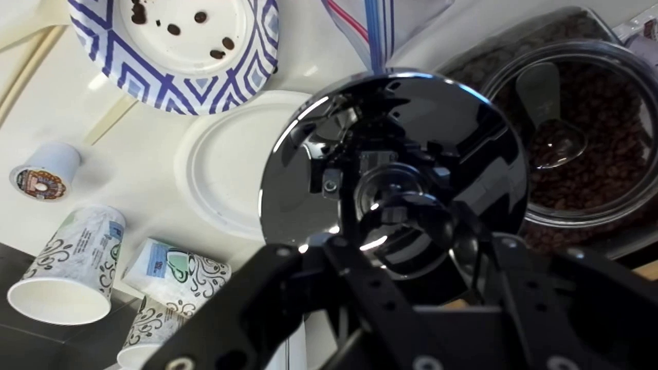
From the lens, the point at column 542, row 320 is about 3.3 inches away.
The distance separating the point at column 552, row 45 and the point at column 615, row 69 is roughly 1.8 inches.
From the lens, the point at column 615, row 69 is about 9.9 inches away.
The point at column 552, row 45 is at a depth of 10.0 inches.
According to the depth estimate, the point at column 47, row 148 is 14.7 inches from the camera.
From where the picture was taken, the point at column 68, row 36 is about 12.4 inches away.
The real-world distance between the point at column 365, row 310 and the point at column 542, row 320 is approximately 1.5 inches.
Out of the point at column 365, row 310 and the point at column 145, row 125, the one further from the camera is the point at column 145, row 125.
